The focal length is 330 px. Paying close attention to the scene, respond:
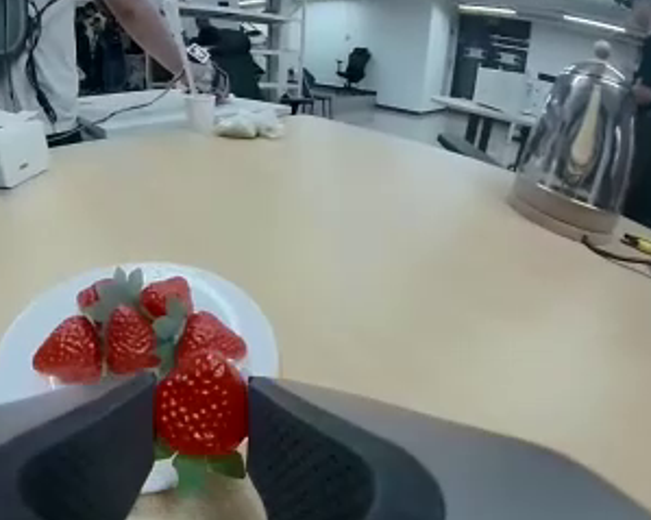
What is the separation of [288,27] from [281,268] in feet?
14.668

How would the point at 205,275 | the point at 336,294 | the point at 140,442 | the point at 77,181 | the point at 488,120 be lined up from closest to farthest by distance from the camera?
the point at 140,442, the point at 205,275, the point at 336,294, the point at 77,181, the point at 488,120

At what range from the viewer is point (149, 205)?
0.302 meters

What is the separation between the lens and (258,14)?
2.967 m

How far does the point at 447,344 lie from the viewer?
217 millimetres

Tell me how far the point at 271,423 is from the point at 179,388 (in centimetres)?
3.3

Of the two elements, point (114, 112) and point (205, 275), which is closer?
point (205, 275)

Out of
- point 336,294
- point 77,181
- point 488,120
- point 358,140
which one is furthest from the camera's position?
point 488,120

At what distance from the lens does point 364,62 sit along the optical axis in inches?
224.70

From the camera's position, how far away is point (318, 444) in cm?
7.6

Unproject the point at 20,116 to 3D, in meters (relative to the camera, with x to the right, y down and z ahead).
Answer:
(-0.392, -0.189, 0.280)

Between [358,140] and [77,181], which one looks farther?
[358,140]

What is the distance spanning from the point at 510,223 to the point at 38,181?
0.604m

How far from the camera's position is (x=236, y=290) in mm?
204

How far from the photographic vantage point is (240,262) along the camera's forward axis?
0.822 feet

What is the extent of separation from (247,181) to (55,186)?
0.249 metres

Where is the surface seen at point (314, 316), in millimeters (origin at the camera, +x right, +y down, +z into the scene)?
(-6, 37, 217)

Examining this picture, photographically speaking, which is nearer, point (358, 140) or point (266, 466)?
point (266, 466)

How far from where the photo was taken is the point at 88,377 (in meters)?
0.122

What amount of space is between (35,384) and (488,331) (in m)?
0.274

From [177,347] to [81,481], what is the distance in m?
0.086

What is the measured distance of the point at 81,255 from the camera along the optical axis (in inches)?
8.34

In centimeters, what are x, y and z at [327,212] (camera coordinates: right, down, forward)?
(0.3, -5.0, 35.5)
